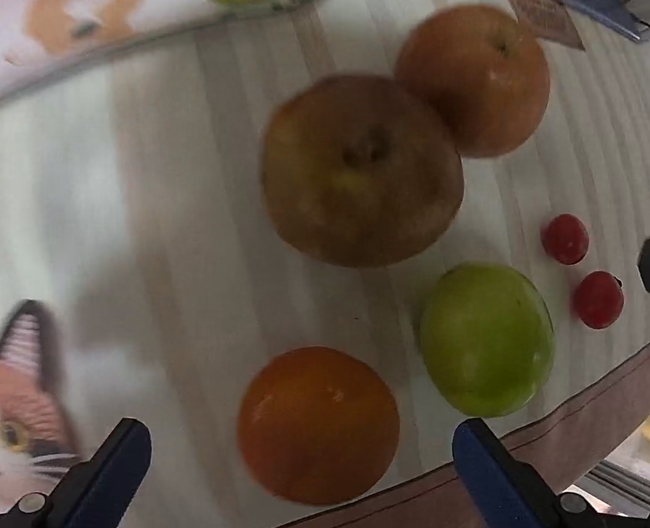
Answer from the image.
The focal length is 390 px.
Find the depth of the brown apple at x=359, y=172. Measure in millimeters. Around 101 millimeters.
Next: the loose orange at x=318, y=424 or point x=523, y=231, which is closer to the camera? The loose orange at x=318, y=424.
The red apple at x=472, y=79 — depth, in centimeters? Around 11.7 centimeters.
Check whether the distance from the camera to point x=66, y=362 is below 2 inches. No.
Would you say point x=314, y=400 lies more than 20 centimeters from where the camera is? No.
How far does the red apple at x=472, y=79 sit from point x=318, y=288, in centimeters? Around 9.9 centimeters.
